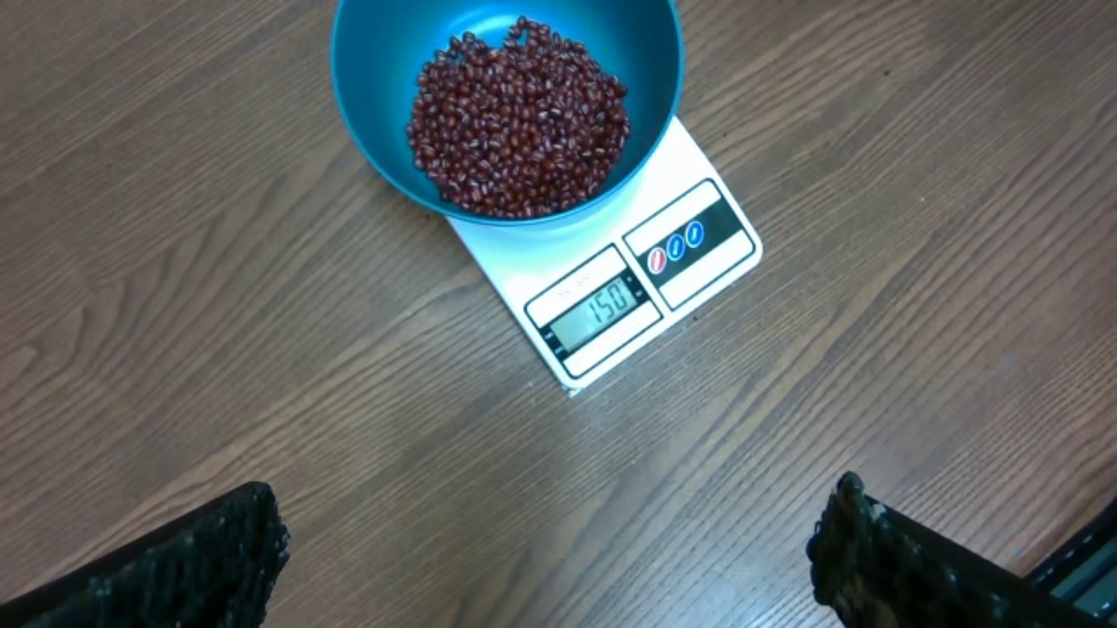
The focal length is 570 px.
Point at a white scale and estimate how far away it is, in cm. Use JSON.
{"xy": [603, 276], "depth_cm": 34.5}
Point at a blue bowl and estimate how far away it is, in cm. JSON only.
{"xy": [390, 32], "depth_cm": 30.3}
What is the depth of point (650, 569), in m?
0.350
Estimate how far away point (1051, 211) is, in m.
0.381
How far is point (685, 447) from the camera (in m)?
0.358
